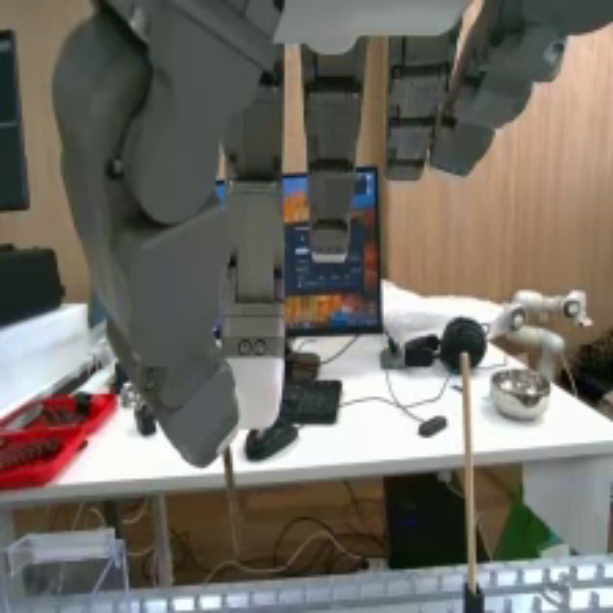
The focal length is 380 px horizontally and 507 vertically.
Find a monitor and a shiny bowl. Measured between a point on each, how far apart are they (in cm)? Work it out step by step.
Monitor: at (15, 179), depth ≈ 90.0 cm
Shiny bowl: at (521, 395), depth ≈ 71.9 cm
Offset in the image plane ≈ 117.9 cm
Depth offset = 90.0 - 71.9 = 18.1 cm
Straight-line distance = √(offset in the image plane² + depth offset²) = √(117.9² + 18.1²) = 119.3 cm
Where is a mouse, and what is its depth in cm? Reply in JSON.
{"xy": [261, 444], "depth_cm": 65.6}
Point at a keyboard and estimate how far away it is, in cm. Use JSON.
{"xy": [305, 403], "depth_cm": 80.9}
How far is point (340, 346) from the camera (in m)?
1.195
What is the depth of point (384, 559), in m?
1.423
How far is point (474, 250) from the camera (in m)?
2.469
